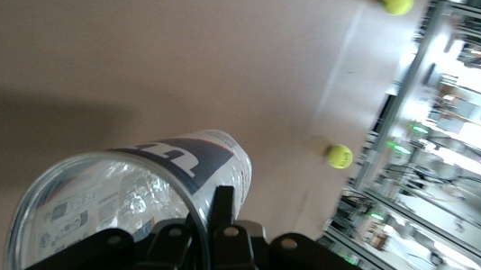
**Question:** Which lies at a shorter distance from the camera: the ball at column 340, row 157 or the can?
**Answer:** The can sits closer.

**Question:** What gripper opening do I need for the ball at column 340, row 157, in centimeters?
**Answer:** 7.5 cm, roughly.

